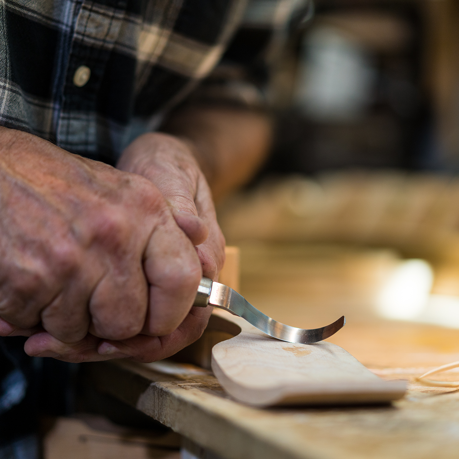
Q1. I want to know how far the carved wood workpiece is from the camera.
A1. around 0.330 meters

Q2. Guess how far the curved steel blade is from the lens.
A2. around 0.380 meters

